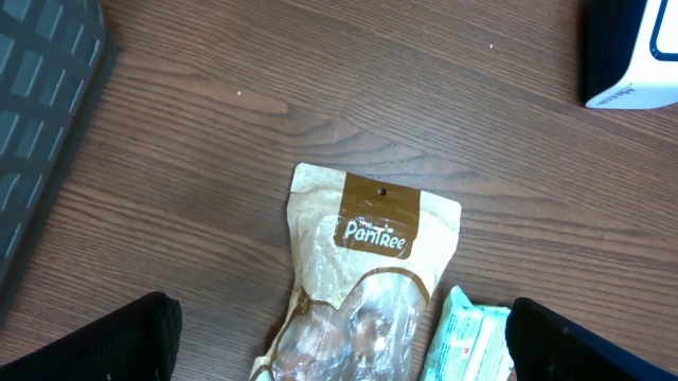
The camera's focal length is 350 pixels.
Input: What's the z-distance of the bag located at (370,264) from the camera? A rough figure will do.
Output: 28 cm or so.
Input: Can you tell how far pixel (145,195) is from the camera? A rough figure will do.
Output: Roughly 29 cm.
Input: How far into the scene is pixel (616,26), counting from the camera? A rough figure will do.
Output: Looks like 29 cm.
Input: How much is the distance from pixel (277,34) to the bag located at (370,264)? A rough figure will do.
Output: Around 22 cm.
